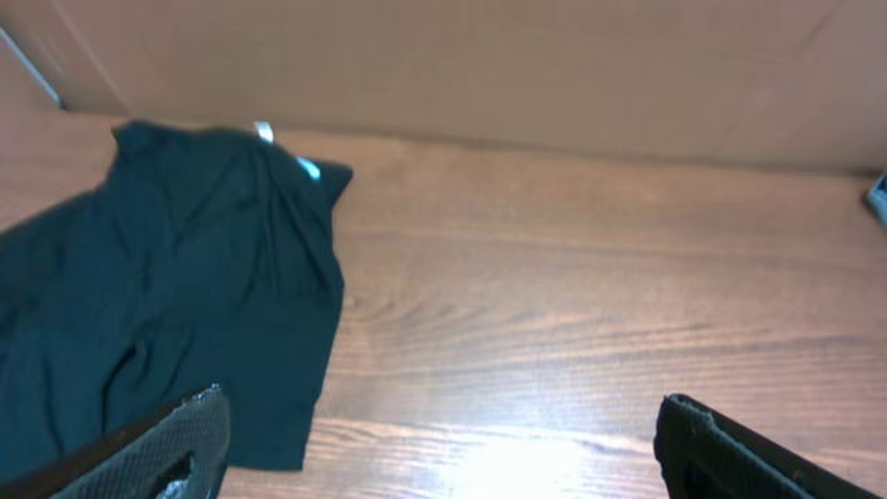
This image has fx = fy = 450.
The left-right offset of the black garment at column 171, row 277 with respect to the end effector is 253 mm left.
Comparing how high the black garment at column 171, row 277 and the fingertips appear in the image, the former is higher.
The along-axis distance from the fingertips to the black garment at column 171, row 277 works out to 288 mm.
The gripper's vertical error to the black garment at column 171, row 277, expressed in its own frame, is 132 mm down.
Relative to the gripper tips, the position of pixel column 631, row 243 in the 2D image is higher.
